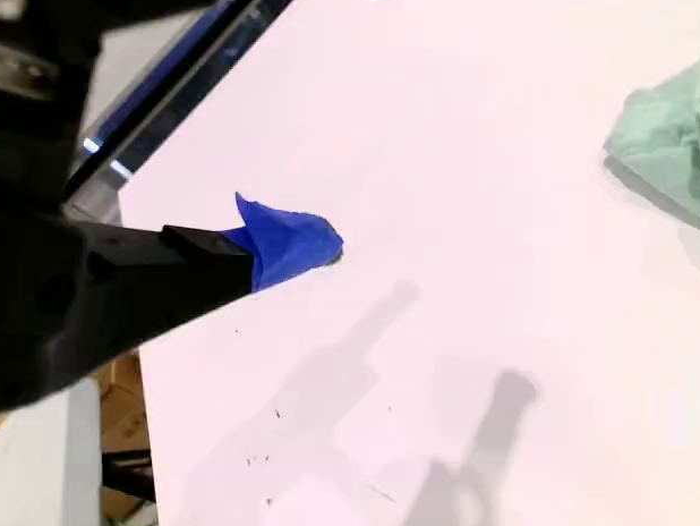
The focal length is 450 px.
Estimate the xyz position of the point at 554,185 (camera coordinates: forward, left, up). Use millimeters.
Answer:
(202, -93, 35)

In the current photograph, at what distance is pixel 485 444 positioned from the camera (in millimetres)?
151

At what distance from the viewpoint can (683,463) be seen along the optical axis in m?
0.114

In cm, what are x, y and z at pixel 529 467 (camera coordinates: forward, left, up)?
(13.7, -5.6, -6.4)

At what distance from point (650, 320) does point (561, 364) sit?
31 millimetres

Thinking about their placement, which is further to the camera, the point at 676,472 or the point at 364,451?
the point at 364,451

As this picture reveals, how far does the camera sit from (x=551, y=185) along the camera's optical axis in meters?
0.203

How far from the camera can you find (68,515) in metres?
0.272

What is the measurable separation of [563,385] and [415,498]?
6.4 cm

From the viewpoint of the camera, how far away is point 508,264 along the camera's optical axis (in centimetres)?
19.2

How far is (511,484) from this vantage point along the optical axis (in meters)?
0.138

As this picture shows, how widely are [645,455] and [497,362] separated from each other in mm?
56

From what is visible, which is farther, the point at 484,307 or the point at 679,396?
the point at 484,307

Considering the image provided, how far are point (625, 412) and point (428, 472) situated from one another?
0.068m

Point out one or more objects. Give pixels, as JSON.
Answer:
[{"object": "tshirt", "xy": [668, 141]}]

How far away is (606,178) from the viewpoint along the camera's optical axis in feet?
0.609

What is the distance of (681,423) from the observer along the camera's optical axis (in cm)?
12.0
